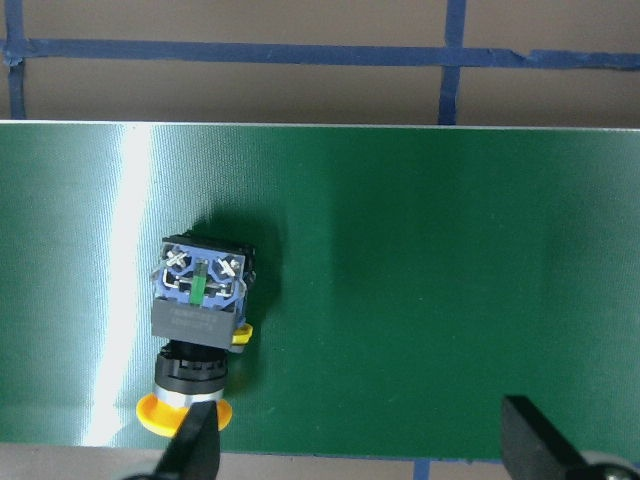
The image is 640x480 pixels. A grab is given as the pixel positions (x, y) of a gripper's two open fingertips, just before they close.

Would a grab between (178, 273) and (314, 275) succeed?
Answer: No

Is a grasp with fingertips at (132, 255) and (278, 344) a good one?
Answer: Yes

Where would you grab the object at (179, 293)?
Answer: [[113, 272], [297, 307]]

